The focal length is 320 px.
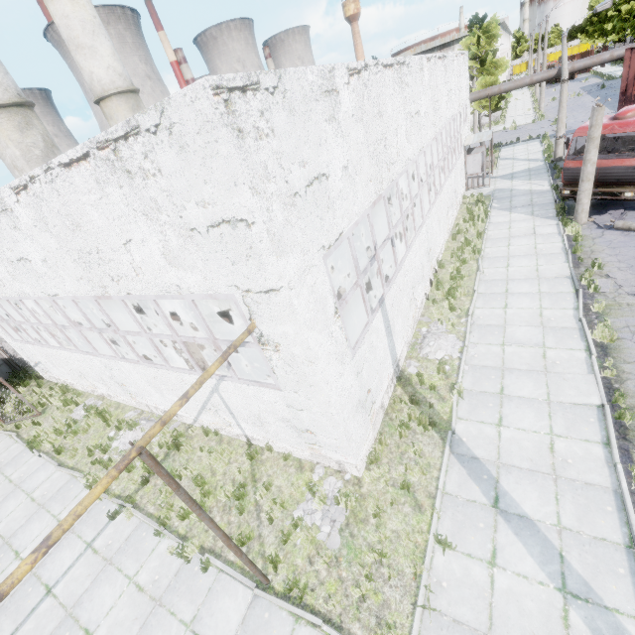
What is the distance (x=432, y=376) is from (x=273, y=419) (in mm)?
4885

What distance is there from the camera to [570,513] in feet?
19.3

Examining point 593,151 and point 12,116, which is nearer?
point 593,151

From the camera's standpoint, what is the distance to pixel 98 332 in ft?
31.7

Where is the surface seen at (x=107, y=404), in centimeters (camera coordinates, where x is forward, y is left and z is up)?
(1302, 860, -356)

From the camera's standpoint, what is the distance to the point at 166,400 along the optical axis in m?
10.5

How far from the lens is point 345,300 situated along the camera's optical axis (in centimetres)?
671

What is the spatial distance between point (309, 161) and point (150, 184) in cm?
252

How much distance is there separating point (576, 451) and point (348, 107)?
339 inches

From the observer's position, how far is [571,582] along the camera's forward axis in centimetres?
515

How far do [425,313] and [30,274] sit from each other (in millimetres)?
12831

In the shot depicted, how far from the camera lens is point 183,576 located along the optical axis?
6922mm

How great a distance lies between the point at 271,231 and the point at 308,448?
5690 mm

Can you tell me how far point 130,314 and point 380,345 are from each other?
21.1 feet

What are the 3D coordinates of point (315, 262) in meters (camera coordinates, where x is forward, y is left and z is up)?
(5.55, 0.04, 0.96)

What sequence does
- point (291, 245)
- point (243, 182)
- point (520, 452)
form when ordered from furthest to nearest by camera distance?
point (520, 452) > point (291, 245) > point (243, 182)

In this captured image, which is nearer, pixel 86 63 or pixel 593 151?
pixel 593 151

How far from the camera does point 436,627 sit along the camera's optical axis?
17.0ft

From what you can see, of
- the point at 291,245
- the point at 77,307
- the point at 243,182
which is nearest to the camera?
the point at 243,182

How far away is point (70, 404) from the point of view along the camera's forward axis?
46.3ft

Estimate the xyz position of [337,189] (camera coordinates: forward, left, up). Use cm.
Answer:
(619, -40, 251)

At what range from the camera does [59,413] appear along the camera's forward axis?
13680 millimetres

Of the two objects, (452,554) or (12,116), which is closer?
(452,554)
